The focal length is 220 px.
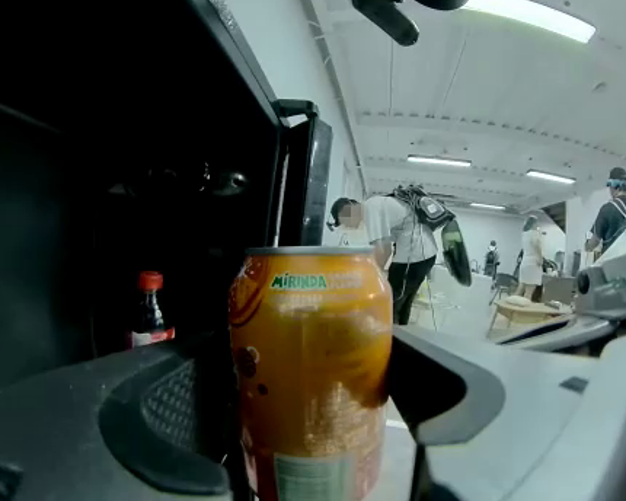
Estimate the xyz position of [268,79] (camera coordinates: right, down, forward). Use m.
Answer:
(-0.254, -0.972, 1.008)

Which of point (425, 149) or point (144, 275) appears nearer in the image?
point (144, 275)

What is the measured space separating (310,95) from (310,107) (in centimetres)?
184.0

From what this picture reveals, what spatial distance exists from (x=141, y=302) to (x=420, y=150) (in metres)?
4.427

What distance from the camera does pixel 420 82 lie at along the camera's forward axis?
1.951 metres

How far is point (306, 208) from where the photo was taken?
9.49 inches

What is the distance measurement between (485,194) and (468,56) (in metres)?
4.079

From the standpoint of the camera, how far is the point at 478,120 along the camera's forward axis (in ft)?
7.629

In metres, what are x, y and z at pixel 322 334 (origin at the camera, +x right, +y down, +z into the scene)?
(0.003, 0.028, 0.072)

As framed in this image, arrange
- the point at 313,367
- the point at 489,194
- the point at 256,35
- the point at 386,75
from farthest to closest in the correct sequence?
the point at 489,194
the point at 386,75
the point at 256,35
the point at 313,367

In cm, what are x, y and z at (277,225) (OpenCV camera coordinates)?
(-4.1, -2.9, 24.8)

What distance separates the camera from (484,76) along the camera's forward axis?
5.083ft

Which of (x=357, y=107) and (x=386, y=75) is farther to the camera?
(x=357, y=107)

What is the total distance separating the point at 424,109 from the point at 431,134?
60.2 centimetres

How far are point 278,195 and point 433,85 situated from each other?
2907 millimetres

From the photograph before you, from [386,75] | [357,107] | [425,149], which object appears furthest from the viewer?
[425,149]

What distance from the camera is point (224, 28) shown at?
96 millimetres

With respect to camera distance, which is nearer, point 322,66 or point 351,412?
point 351,412

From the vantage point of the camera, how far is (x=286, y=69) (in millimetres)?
1158

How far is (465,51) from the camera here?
1.338 m

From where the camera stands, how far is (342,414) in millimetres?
77

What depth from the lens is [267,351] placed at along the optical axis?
75 mm
